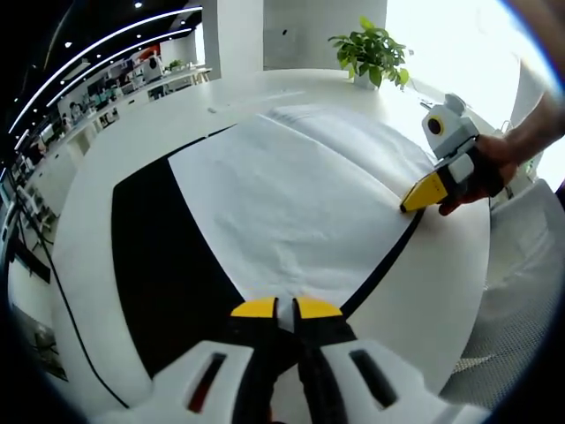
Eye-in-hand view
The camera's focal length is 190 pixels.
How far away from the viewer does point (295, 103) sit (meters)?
0.396 m.
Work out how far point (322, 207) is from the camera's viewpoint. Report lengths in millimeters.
174 mm.
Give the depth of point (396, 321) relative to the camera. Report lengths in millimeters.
107 mm.
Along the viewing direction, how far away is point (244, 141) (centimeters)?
25.3 cm.
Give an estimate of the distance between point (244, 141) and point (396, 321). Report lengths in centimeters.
27.9 cm.
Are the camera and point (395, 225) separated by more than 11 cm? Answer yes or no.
Yes.
